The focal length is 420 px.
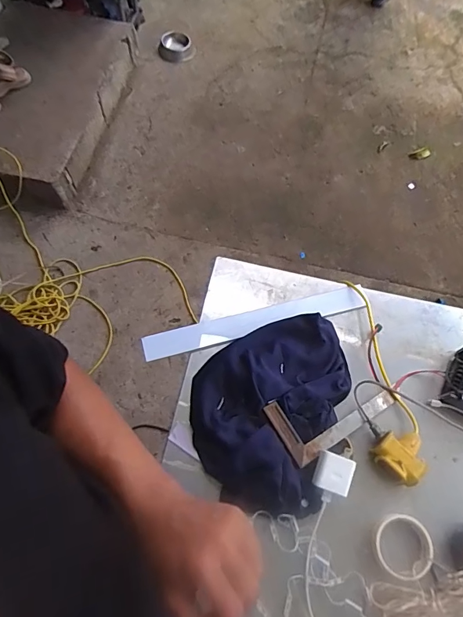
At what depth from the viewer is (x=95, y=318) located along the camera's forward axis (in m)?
1.742

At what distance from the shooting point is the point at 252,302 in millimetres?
859

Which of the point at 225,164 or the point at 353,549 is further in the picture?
the point at 225,164

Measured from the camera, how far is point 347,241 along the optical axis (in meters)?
1.867

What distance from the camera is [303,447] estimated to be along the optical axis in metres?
0.702

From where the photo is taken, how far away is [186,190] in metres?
2.063

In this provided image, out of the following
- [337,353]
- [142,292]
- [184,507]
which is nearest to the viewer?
[184,507]

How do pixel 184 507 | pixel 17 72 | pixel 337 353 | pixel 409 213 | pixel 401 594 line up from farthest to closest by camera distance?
pixel 17 72, pixel 409 213, pixel 337 353, pixel 401 594, pixel 184 507

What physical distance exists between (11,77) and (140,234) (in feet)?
3.793

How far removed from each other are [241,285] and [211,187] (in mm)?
1347

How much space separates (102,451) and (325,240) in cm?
161.6

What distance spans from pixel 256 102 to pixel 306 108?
0.280m

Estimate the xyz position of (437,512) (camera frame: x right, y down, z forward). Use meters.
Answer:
(0.339, 0.337, 0.689)

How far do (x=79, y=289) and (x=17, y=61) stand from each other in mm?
1451

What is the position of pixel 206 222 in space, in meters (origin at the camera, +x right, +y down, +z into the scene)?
(-0.119, -0.409, 1.971)

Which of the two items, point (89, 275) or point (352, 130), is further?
point (352, 130)

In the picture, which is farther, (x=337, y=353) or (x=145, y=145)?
(x=145, y=145)

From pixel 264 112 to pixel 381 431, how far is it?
6.674 ft

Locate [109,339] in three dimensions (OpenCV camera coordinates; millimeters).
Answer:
(-496, 128, 1700)

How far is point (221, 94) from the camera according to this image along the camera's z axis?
2360 mm

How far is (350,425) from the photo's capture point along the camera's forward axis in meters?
0.734

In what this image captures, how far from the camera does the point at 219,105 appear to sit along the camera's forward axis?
92.42 inches

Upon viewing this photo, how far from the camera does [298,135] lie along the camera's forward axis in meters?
2.174
